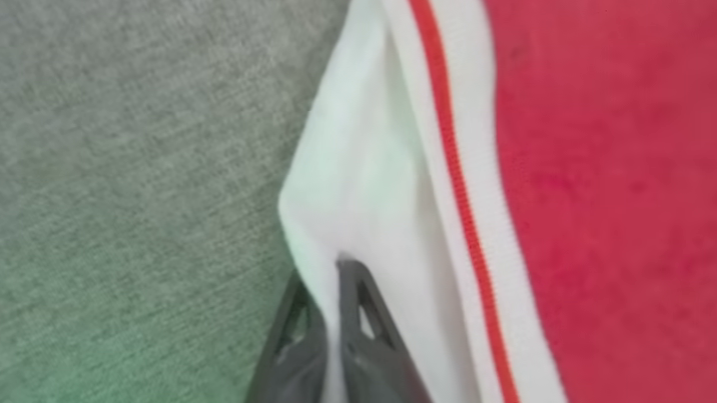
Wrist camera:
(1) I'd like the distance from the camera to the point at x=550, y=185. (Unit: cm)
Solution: 11.0
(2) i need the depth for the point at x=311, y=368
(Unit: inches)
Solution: 3.0
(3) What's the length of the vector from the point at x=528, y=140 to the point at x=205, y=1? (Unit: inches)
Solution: 3.0
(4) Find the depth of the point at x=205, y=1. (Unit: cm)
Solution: 10.3
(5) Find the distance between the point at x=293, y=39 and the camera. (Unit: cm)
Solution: 10.6
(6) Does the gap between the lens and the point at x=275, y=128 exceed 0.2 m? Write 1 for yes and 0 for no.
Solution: 0
